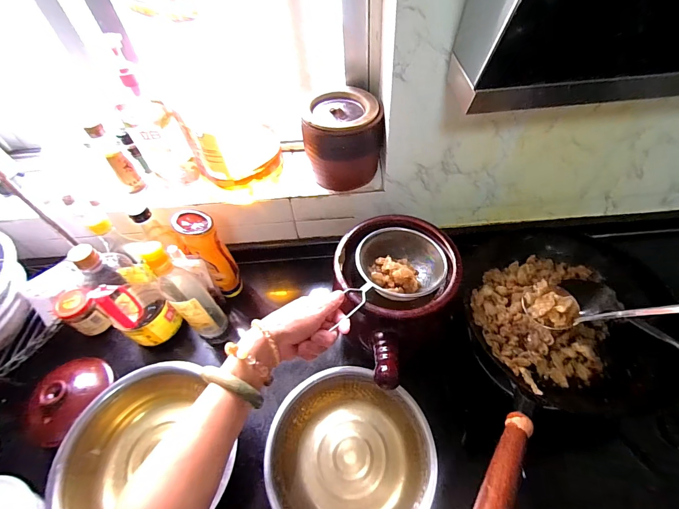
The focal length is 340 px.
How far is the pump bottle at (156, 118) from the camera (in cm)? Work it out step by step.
Edges: (102, 35), (189, 183)
Actual size ≈ 29.9 cm
Size in pixels = √((189 − 102)² + (183 − 35)²) = 172 px
Depth = focal length × actual size ÷ size in pixels = 340 × 29.9 ÷ 172 = 59.1 cm
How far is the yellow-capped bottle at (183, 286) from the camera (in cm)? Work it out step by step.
Edges: (141, 243), (224, 335)
Actual size ≈ 21.9 cm
Size in pixels = √((224 − 141)² + (335 − 243)²) = 124 px
Depth = focal length × actual size ÷ size in pixels = 340 × 21.9 ÷ 124 = 60.0 cm
